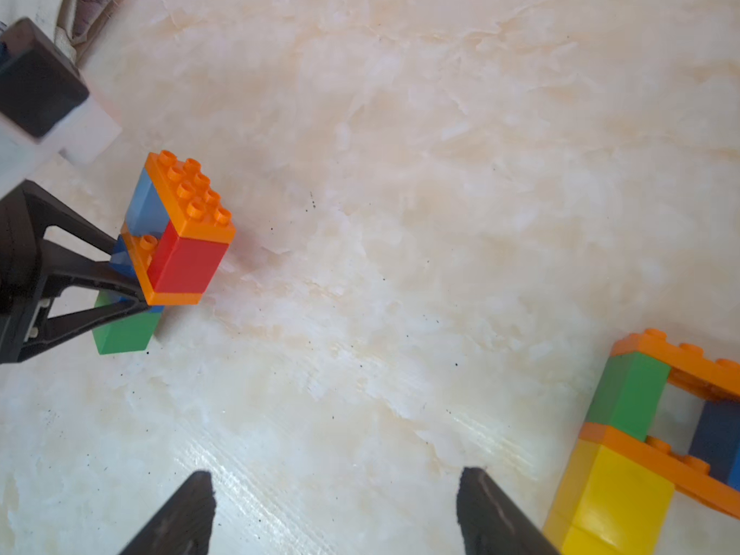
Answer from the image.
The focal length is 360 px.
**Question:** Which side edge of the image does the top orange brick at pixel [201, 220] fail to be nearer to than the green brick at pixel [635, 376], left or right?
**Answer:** right

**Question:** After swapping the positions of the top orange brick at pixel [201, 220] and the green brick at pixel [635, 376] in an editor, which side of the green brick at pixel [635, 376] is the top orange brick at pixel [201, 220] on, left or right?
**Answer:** right

